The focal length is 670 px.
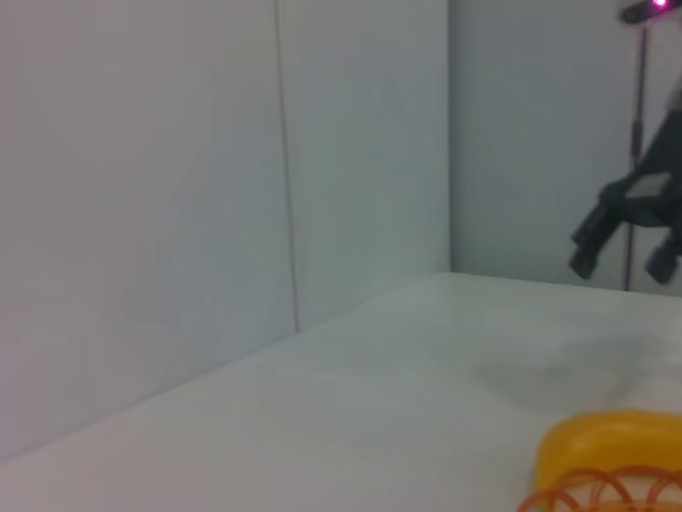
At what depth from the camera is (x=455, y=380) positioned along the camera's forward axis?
0.60m

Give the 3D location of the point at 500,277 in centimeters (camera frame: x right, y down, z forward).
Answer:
(24.7, 3.3, 104.2)

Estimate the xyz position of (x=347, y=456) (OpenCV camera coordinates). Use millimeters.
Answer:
(5, 144, 480)

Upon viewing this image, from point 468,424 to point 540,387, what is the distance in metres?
0.10

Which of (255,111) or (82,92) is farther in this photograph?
(255,111)

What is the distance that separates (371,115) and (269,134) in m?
0.20

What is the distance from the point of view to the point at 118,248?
0.55m

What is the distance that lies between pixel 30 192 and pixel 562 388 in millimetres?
455

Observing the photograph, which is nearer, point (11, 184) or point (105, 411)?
point (11, 184)

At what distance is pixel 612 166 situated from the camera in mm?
915

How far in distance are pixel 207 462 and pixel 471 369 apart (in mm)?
267

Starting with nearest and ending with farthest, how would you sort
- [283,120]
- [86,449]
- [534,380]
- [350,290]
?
[86,449], [534,380], [283,120], [350,290]

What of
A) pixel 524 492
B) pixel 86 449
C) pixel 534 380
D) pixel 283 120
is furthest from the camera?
pixel 283 120

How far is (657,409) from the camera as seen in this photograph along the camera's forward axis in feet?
1.75

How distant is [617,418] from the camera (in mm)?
439

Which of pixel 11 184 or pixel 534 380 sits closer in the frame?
pixel 11 184

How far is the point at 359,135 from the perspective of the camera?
83.1 centimetres

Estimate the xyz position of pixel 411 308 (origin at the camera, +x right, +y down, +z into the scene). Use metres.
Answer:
(0.088, 0.066, 0.837)

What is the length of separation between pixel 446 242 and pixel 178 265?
21.47 inches

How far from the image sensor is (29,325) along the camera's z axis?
49.6cm

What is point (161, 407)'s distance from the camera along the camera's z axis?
0.58 m

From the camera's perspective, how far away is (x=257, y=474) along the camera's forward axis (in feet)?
1.51

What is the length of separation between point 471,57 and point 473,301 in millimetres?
387
